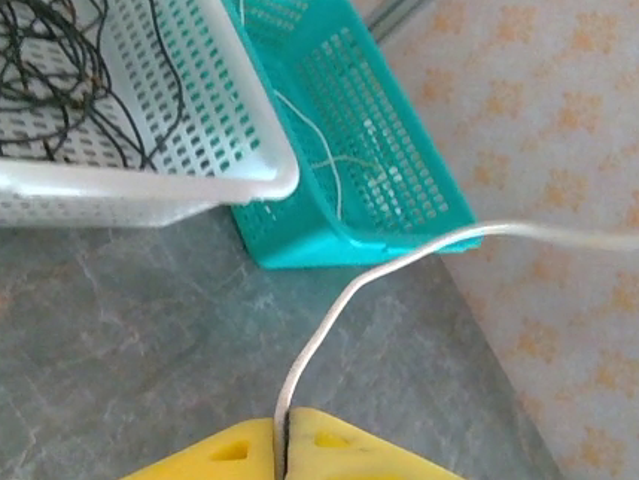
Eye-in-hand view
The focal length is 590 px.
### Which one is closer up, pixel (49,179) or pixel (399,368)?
Pixel (49,179)

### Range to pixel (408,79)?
About 33.3 inches

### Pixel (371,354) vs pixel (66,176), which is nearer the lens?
Pixel (66,176)

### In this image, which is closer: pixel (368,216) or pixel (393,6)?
Pixel (368,216)

